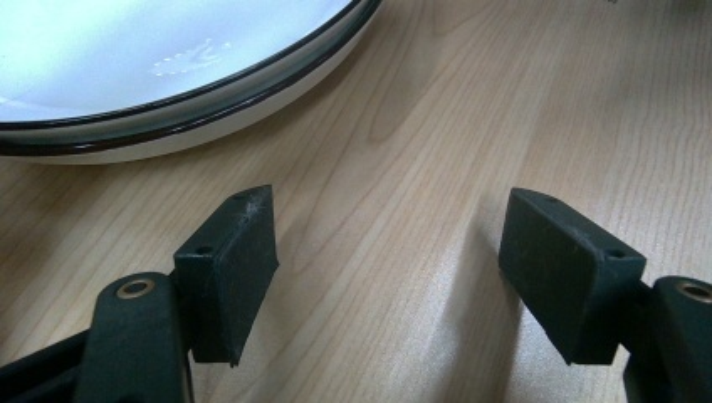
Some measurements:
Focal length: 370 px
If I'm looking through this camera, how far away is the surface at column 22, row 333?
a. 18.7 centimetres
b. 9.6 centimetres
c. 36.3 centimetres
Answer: b
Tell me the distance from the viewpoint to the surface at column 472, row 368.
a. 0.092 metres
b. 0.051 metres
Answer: a
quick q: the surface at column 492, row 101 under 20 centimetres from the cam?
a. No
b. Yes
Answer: b
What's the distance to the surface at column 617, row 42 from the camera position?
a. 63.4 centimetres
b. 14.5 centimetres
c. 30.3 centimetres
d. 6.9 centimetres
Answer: b
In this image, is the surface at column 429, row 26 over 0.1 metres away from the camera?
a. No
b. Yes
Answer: b
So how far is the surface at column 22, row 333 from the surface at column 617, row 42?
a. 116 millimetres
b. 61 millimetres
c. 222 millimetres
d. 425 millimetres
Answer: c
